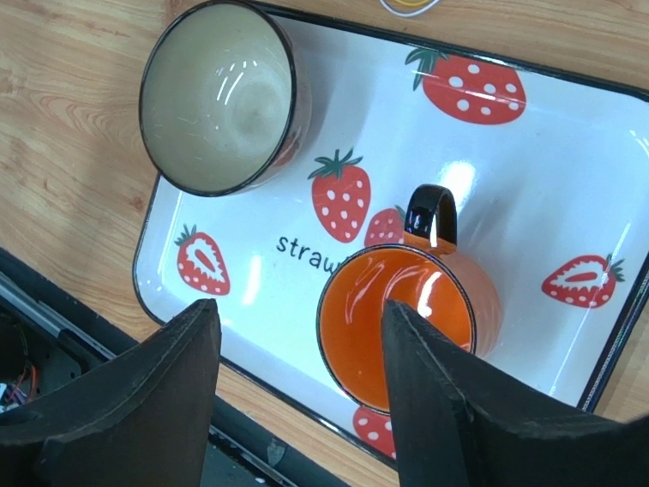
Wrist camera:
(1) Pixel column 198, row 260 or pixel column 535, row 329, farther from camera?
Solution: Pixel column 198, row 260.
(2) For this image, determine the depth of the glossy tray near column 570, row 185. In inches, please.
Solution: Around 12.9 inches.
(3) From the glossy tray near column 570, row 185, how far is pixel column 607, row 232? In inches, please.
Solution: Around 1.3 inches.
(4) At what distance from the camera does pixel column 256, row 71 appear? In inches, please.
Solution: Around 15.9 inches.
(5) Find the distance between pixel column 549, row 199 and the camera. In inches, please.
Solution: Around 13.1 inches.
